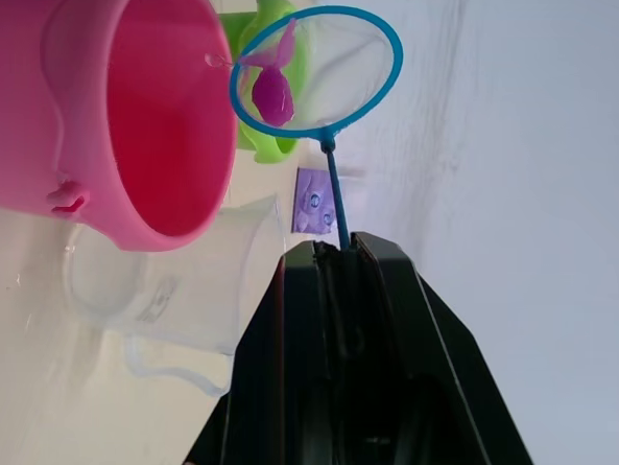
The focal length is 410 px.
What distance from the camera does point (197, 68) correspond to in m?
0.194

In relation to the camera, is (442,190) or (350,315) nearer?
(350,315)

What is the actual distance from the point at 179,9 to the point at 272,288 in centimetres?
15.8

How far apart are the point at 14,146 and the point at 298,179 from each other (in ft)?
1.555

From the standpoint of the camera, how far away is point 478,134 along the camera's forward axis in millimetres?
654

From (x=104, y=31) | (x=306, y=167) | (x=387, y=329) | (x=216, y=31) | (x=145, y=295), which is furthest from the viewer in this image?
(x=306, y=167)

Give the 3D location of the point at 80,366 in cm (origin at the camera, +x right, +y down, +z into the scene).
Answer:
(-13.6, 7.9, 23.9)

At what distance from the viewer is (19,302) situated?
0.195 metres

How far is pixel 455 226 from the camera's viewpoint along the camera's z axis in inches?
27.59

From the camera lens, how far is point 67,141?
0.405 feet

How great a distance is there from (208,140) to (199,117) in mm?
12

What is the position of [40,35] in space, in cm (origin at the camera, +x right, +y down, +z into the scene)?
(-8.0, -5.9, 11.9)

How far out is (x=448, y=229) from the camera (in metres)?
0.706

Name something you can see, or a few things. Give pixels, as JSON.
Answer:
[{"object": "pink-magenta fish", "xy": [272, 94]}]

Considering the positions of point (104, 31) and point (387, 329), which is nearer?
point (387, 329)

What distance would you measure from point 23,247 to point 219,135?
0.352 feet

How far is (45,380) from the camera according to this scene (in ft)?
0.715

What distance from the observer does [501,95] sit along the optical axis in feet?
2.052
